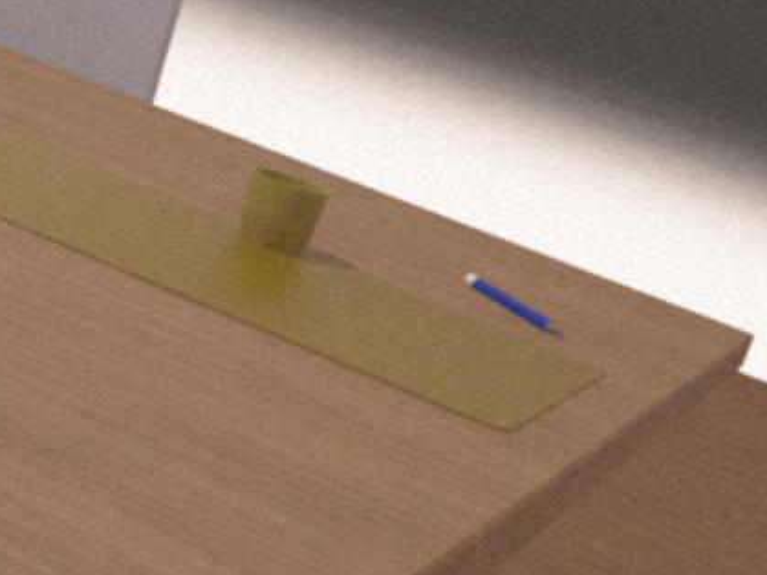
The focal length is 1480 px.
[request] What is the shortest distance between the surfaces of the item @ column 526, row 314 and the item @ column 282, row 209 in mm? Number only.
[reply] 126
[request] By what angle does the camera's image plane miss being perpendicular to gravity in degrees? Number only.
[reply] 79
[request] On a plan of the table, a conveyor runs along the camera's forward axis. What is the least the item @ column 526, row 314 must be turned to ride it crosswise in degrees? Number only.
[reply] 59
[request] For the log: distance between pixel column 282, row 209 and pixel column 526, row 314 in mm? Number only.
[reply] 166
